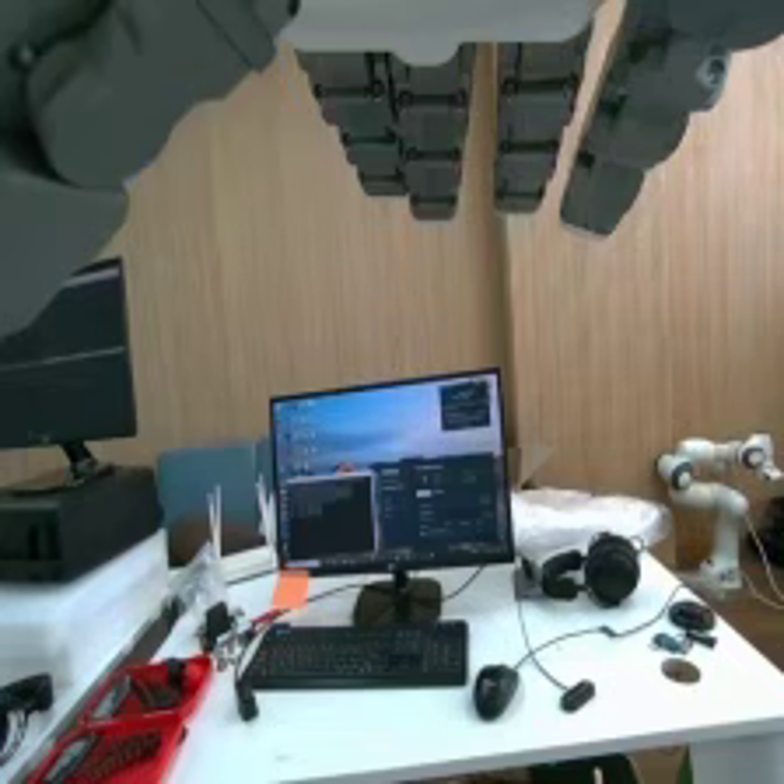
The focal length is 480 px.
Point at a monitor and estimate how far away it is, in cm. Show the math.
Location: (400, 477)
Endpoints: (278, 493), (504, 476)
Span in pixels = √((504 - 278)² + (493 - 476)²) = 227 px
Actual span ≈ 52.8 cm
Distance from the camera = focal length × actual span / span in pixels = 480 × 52.8 / 227 = 111.6 cm
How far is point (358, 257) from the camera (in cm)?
275.7
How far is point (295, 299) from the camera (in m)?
2.768
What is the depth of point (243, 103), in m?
2.686
